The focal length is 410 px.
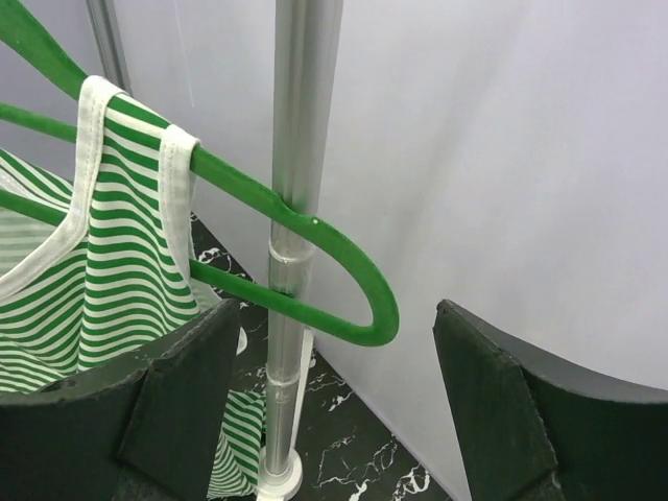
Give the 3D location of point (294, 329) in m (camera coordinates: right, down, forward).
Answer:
(-0.025, 0.042, 0.233)

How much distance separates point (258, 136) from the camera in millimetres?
470

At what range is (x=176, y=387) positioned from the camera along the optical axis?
94mm

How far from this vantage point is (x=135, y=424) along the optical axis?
75 mm

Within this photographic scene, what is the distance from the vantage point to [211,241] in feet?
2.298

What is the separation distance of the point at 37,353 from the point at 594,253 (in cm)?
35.0

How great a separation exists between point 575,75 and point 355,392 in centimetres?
45.5

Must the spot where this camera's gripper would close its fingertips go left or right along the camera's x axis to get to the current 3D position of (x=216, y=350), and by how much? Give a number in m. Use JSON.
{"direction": "left", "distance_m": 0.035}

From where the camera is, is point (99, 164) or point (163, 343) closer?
point (163, 343)

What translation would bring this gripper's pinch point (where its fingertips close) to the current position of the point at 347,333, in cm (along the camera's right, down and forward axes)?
(0.6, 1.8, 4.8)

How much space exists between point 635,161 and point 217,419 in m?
0.237

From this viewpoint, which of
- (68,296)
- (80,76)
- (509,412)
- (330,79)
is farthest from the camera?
(68,296)

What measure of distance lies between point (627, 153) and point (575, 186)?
32 mm

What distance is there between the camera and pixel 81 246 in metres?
0.213

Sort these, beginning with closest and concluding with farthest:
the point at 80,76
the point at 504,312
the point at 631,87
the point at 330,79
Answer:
the point at 330,79
the point at 80,76
the point at 631,87
the point at 504,312

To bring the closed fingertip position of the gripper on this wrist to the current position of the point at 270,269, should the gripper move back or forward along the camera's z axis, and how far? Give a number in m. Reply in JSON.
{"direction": "forward", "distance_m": 0.050}

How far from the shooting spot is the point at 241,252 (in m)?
0.650

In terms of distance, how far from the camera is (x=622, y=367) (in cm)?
26.8

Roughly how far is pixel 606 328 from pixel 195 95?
0.523 metres

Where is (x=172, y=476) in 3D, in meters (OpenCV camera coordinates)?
(-0.038, 0.050, 0.092)

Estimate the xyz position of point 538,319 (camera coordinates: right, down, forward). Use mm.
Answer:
(148, 48, 301)

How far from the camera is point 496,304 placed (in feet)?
1.060

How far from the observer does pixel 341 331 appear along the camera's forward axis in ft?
0.648

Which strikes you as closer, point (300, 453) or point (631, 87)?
point (631, 87)

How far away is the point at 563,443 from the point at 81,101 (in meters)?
0.186

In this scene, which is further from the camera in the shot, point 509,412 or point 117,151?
point 117,151

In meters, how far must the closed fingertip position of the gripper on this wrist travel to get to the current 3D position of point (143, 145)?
0.098
